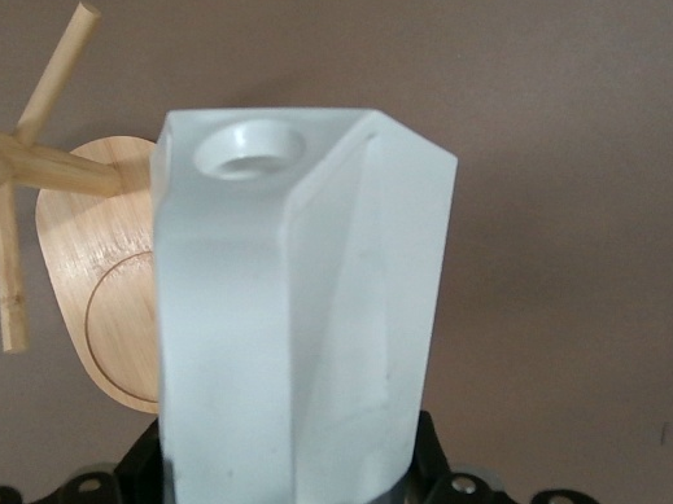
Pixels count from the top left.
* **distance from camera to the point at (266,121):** 0.11 metres
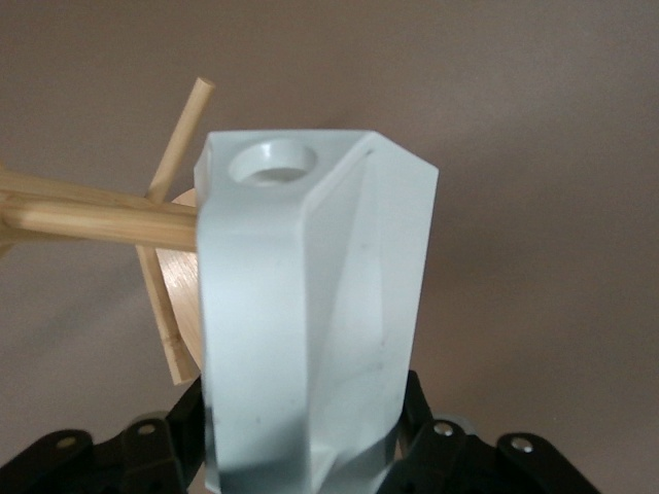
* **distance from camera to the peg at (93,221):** 0.11 metres
